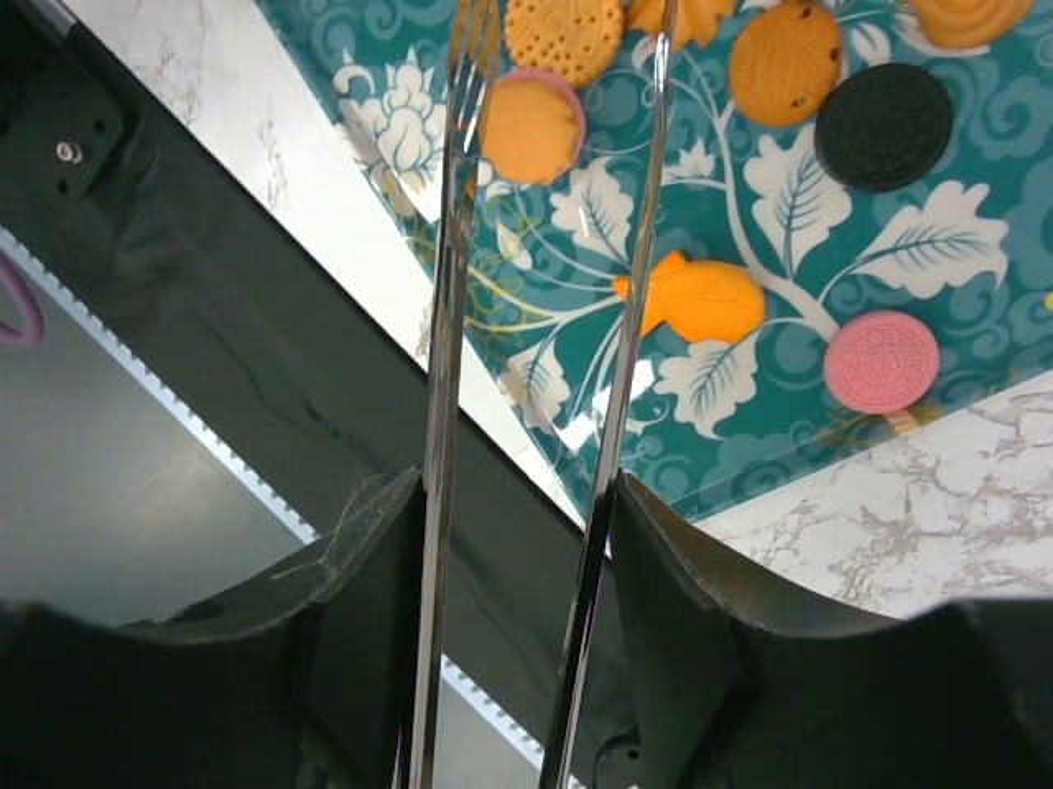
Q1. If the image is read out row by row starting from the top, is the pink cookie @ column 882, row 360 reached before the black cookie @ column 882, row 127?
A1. No.

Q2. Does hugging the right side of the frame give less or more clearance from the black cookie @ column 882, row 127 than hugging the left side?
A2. Less.

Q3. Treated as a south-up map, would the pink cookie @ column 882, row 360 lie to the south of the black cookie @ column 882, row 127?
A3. No.

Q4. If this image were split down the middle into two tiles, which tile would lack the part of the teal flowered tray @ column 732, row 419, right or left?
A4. Left.

